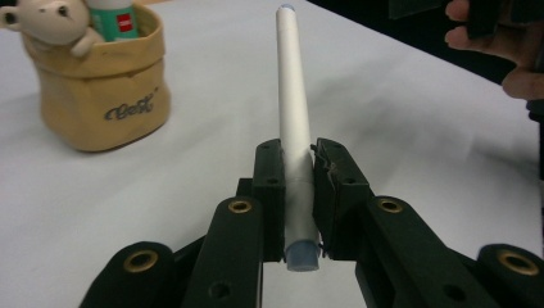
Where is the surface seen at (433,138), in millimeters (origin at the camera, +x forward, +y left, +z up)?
(286, -168, 17)

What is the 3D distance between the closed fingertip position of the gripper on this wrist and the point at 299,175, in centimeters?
2.4

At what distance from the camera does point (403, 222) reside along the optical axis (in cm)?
6.4

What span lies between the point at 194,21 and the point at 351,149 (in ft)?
0.915

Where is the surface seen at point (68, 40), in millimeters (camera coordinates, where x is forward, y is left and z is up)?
(137, 101, 57)

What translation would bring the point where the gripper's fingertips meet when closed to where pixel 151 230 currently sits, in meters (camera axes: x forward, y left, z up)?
(0.051, 0.080, -0.037)

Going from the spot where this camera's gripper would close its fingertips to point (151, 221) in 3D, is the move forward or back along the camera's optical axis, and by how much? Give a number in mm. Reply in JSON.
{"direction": "forward", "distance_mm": 54}

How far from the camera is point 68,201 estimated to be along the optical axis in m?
0.167

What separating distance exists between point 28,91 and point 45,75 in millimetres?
96

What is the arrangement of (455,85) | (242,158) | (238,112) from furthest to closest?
(455,85) → (238,112) → (242,158)

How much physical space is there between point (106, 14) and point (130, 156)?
0.092m

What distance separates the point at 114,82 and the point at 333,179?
0.151 meters

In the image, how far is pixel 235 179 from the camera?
202mm

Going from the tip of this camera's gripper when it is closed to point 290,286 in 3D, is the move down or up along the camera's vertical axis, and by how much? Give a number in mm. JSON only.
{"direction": "down", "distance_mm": 67}

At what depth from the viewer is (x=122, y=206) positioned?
0.562 ft

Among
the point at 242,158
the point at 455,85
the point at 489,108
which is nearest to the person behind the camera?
the point at 242,158

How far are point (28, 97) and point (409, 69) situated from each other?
1.413ft

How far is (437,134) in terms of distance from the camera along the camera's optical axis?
29.2cm

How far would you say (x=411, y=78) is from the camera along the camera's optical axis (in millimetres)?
371

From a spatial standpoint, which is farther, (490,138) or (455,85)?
(455,85)

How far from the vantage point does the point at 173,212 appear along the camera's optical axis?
17.5cm

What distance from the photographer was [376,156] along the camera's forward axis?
249mm

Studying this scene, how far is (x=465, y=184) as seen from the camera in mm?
245

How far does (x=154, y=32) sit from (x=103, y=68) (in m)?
0.039

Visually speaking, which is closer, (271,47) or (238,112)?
(238,112)

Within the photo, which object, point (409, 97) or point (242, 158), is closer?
point (242, 158)

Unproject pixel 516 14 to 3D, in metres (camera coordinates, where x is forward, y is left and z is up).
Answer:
(0.116, -0.102, 0.059)
